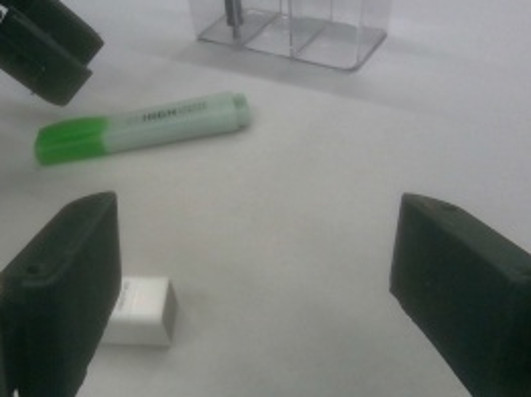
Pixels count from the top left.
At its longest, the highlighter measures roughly 12 cm.
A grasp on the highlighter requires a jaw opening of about 2 cm.
